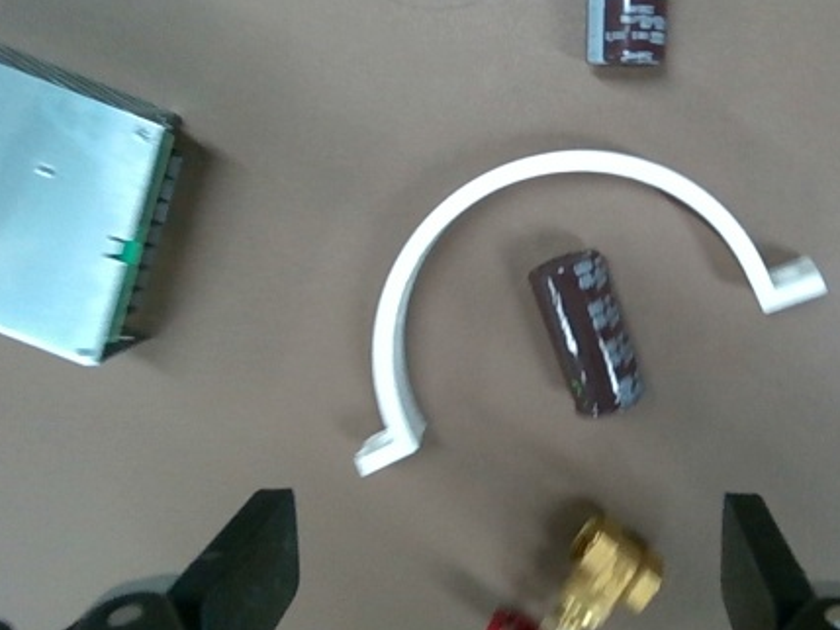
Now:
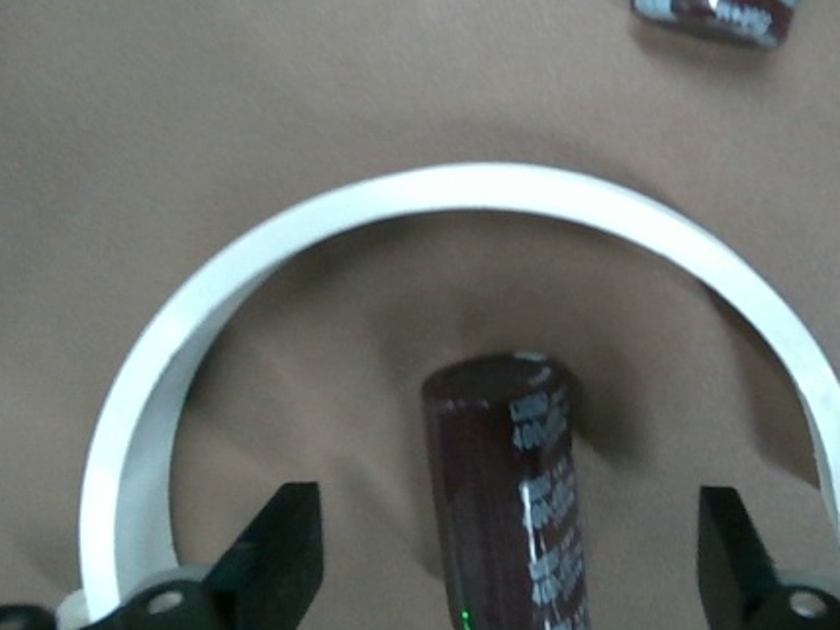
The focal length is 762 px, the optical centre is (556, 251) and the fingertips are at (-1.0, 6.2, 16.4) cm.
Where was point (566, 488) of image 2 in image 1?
[614, 310]
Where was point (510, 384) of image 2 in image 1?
[571, 259]
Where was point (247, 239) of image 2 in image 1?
[425, 222]
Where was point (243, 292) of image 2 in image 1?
[428, 250]
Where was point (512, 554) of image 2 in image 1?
[590, 342]
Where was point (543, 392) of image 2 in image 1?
[589, 259]
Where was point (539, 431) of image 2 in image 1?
[591, 278]
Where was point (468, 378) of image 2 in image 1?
[550, 264]
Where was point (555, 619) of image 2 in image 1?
[621, 375]
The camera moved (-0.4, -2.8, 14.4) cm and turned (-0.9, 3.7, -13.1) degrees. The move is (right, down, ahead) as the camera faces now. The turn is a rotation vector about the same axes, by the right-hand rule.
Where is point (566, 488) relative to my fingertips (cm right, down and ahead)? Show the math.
Same point in image 1: (614, 310)
Lens distortion: small
Corrected for the turn = (614, 310) rotated by (0.9, -3.7, 13.1) degrees = (552, 304)
Shift in y = 304 - 488 = -184 px
Pixels from centre = 304 - 251 = 53 px
Depth = (focal length * move down - pixels from centre * move ahead) / shift = (762 * (-2.8) - 53 * 14.4) / (-184) = (-2133.6 - 763.2) / (-184) = -2896.8 / (-184) = 15.7 cm
Right of the camera = (x - centre x) * depth / focal length = (566 - 556) * 15.7 / 762 = 0.2 cm
Down from the camera = (y - centre y) * depth / focal length = (488 - 251) * 15.7 / 762 = 4.9 cm
From the fingertips = (right, down, depth) - fingertips = (0.2, 4.9, 15.7) - (-1.0, 6.2, 16.4) = (1.2, -1.3, -0.7) cm
Between the fingers? maybe
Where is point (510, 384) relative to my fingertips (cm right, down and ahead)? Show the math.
Same point in image 1: (571, 259)
Lens distortion: small
Corrected for the turn = (571, 259) rotated by (0.9, -3.7, 13.1) degrees = (521, 245)
Shift in y = 245 - 384 = -139 px
Pixels from centre = 245 - 251 = -6 px
Depth = (focal length * move down - pixels from centre * move ahead) / shift = (762 * (-2.8) - (-6) * 14.4) / (-139) = (-2133.6 - (-86.4)) / (-139) = -2047.2 / (-139) = 14.7 cm
Right of the camera = (x - centre x) * depth / focal length = (510 - 556) * 14.7 / 762 = -0.9 cm
Down from the camera = (y - centre y) * depth / focal length = (384 - 251) * 14.7 / 762 = 2.6 cm
From the fingertips = (right, down, depth) - fingertips = (-0.9, 2.6, 14.7) - (-1.0, 6.2, 16.4) = (0.1, -3.6, -1.7) cm
Between the fingers? no
